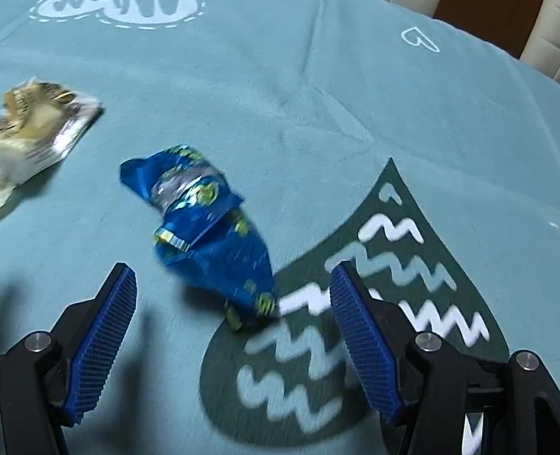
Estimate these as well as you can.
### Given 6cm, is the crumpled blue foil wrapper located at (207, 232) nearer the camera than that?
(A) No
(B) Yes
A

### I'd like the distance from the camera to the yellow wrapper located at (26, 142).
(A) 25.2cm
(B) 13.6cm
B

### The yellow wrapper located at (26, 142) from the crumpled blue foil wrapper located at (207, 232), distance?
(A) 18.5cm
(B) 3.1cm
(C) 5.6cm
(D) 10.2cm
D

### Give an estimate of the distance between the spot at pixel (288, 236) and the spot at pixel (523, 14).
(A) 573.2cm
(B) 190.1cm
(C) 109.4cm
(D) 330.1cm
B

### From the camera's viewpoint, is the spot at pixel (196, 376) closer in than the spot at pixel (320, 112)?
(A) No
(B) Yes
B

